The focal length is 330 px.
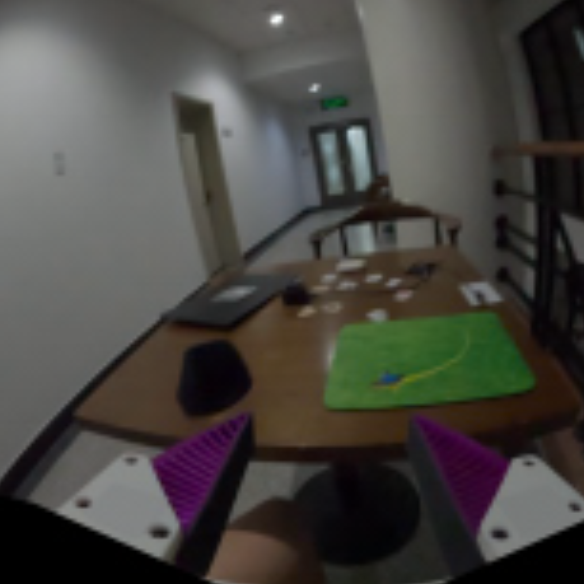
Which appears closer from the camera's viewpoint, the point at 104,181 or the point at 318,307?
the point at 318,307

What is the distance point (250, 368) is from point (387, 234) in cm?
428.6

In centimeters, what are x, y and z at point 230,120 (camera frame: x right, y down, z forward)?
(-84.9, -223.4, 391.8)

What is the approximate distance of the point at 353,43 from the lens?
3.74 metres

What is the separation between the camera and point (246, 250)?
4.33m

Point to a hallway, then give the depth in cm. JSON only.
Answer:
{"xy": [314, 146], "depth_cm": 661.9}

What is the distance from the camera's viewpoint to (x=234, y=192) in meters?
4.05

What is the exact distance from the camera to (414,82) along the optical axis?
55.29 inches

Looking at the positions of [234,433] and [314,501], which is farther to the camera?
[314,501]

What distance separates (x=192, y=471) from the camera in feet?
0.33

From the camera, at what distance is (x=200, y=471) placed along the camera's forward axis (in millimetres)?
100

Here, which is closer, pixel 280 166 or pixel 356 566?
pixel 356 566

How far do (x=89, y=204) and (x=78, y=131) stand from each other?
521 millimetres

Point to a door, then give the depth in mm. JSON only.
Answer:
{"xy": [208, 169], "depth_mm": 3742}

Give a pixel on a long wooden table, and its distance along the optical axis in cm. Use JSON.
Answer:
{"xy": [265, 349], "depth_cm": 53.8}

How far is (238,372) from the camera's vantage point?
44.2 cm

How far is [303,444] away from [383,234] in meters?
4.44

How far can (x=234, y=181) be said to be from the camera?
407.9 cm

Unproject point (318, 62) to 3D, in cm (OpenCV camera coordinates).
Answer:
(28.7, -330.3, 398.0)

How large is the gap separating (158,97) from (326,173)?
478.8cm

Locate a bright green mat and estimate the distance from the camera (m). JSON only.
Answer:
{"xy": [429, 360], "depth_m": 0.405}
